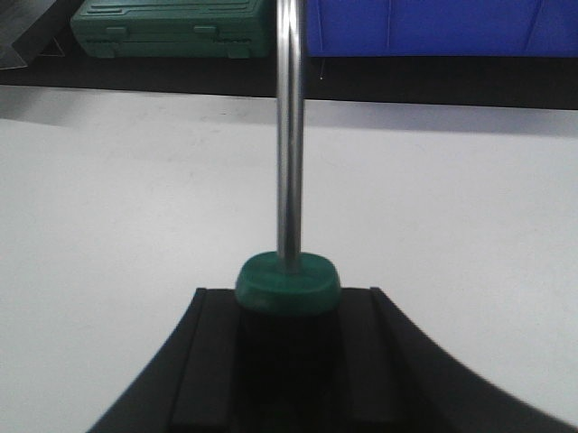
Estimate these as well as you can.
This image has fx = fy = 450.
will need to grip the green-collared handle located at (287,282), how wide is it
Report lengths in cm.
roughly 1.2 centimetres

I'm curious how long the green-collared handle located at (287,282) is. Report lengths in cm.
It's 2.2 centimetres long.

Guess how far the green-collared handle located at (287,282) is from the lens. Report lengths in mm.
Maybe 92 millimetres.

